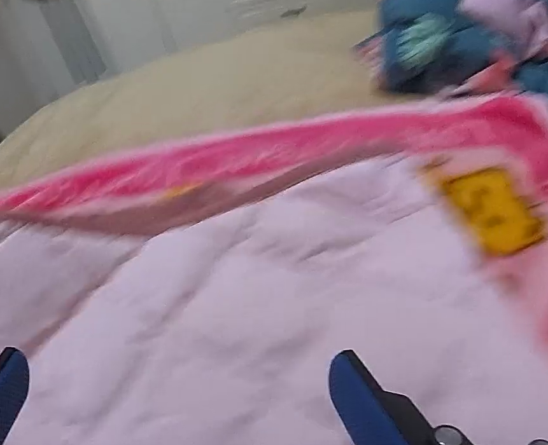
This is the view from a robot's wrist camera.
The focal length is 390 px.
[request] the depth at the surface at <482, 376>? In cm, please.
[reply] 15.3 centimetres.
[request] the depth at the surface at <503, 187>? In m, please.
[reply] 0.373 metres.
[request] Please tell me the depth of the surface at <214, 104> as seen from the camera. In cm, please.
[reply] 81.3 centimetres.
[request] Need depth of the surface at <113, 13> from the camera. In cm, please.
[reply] 204.4 centimetres.
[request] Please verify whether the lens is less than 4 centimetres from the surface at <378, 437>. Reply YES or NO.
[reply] NO.
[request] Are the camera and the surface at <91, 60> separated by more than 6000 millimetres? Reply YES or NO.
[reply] NO.
